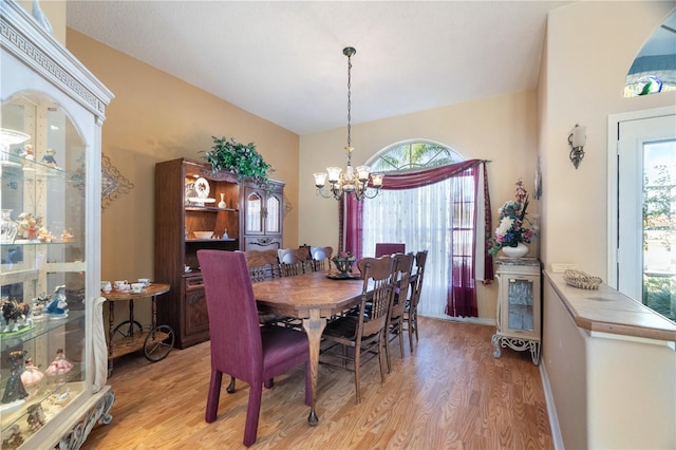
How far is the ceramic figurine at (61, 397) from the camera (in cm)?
153.1
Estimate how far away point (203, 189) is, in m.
3.46
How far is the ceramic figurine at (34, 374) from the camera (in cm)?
144.5
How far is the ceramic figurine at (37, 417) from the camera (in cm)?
137.6
